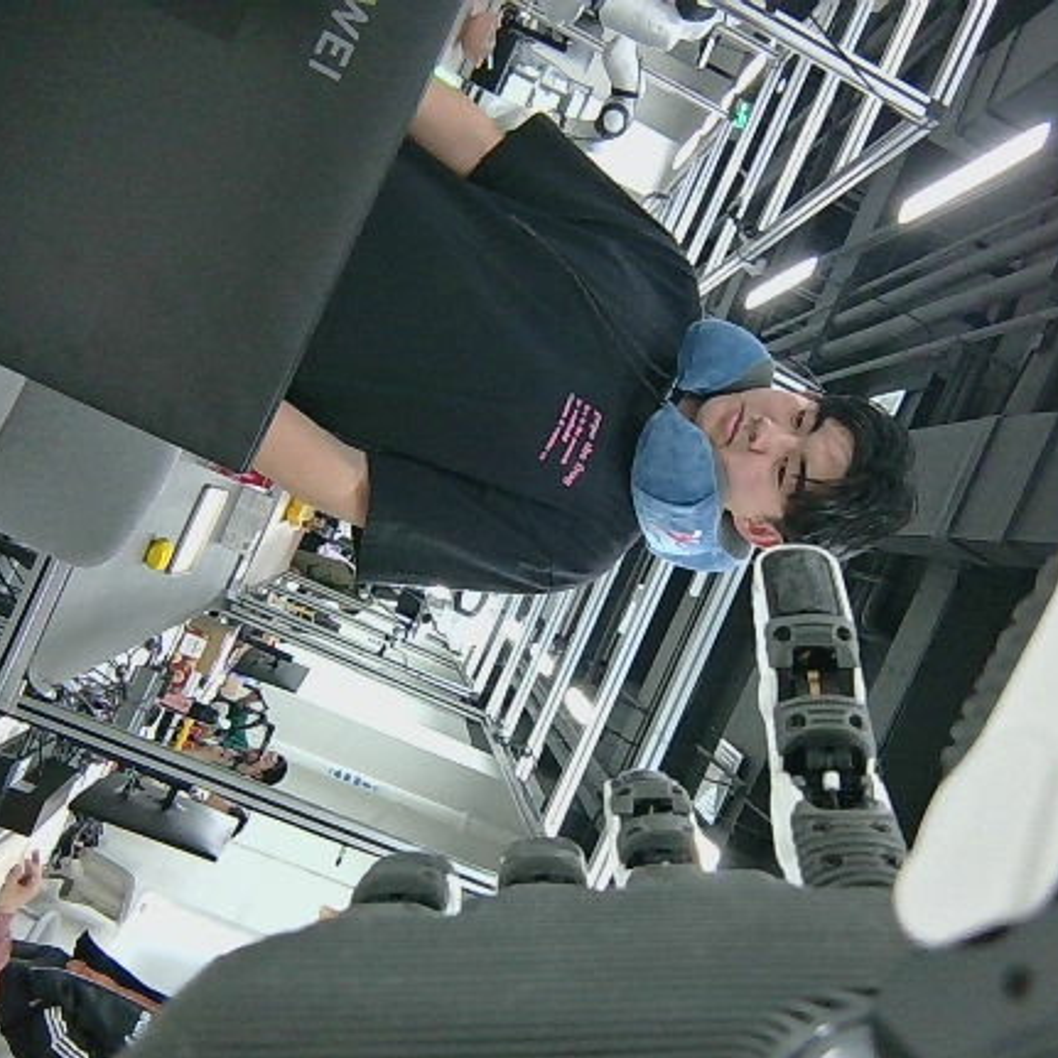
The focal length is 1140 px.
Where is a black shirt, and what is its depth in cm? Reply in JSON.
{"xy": [494, 344], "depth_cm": 109.7}
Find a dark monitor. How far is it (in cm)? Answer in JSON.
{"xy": [109, 195], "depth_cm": 60.2}
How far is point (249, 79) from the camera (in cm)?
60.6
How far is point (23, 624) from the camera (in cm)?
200.6
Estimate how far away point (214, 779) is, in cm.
216.4
